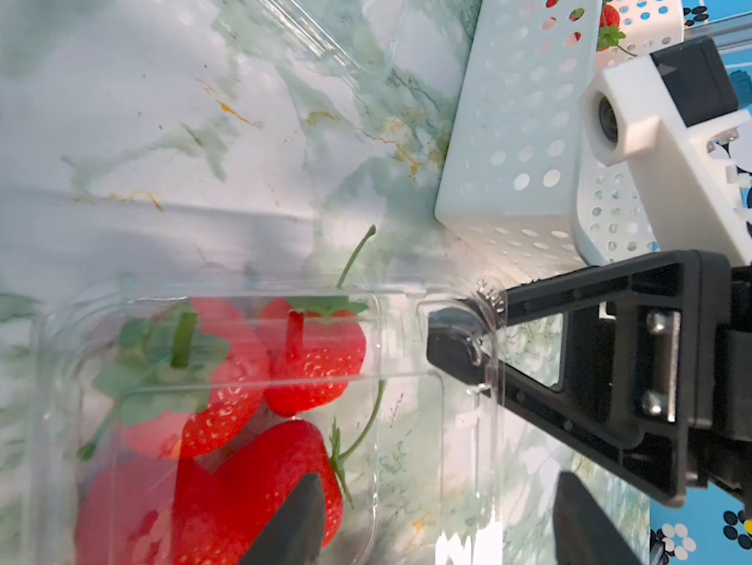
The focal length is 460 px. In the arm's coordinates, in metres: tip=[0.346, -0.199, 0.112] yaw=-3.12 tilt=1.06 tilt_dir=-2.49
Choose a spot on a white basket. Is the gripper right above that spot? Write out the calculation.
White basket: pixel (548, 211)
Spot straight below the gripper: (236, 433)
Offset right in the picture ≈ 0.115 m
Offset up in the picture ≈ 0.068 m
Picture right, in the arm's axes = (cos(yaw), sin(yaw)) = (cos(-3.12), sin(-3.12)) = (-1.000, -0.022)
Picture up, in the arm's axes = (-sin(yaw), cos(yaw)) = (0.022, -1.000)
Move = offset right × picture right + offset up × picture up = 0.115 × (-1.000, -0.022) + 0.068 × (0.022, -1.000) = (-0.114, -0.071) m
Goal = tip + move = (0.346, -0.199) + (-0.114, -0.071) = (0.232, -0.270) m
Length of the move = √((-0.114)² + (-0.071)²) = 0.134 m
Lined up (within 0.02 m)? 0.134 ≥ 0.02, so no
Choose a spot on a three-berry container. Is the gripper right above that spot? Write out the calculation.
Three-berry container: pixel (211, 393)
Spot straight below the gripper: (236, 433)
Offset right in the picture ≈ -0.009 m
Offset up in the picture ≈ 0.012 m
Picture right, in the arm's axes = (cos(yaw), sin(yaw)) = (cos(-3.12), sin(-3.12)) = (-1.000, -0.022)
Picture up, in the arm's axes = (-sin(yaw), cos(yaw)) = (0.022, -1.000)
Move = offset right × picture right + offset up × picture up = -0.009 × (-1.000, -0.022) + 0.012 × (0.022, -1.000) = (0.009, -0.012) m
Goal = tip + move = (0.346, -0.199) + (0.009, -0.012) = (0.355, -0.211) m
Length of the move = √(0.009² + (-0.012)²) = 0.015 m
Lined up (within 0.02 m)? 0.015 < 0.02, so yes
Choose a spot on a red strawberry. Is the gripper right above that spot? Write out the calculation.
Red strawberry: pixel (160, 543)
Spot straight below the gripper: (236, 433)
Offset right in the picture ≈ -0.021 m
Offset up in the picture ≈ -0.019 m
Picture right, in the arm's axes = (cos(yaw), sin(yaw)) = (cos(-3.12), sin(-3.12)) = (-1.000, -0.022)
Picture up, in the arm's axes = (-sin(yaw), cos(yaw)) = (0.022, -1.000)
Move = offset right × picture right + offset up × picture up = -0.021 × (-1.000, -0.022) + (-0.019) × (0.022, -1.000) = (0.021, 0.019) m
Goal = tip + move = (0.346, -0.199) + (0.021, 0.019) = (0.367, -0.180) m
Length of the move = √(0.021² + 0.019²) = 0.028 m
Lined up (within 0.02 m)? 0.028 ≥ 0.02, so no
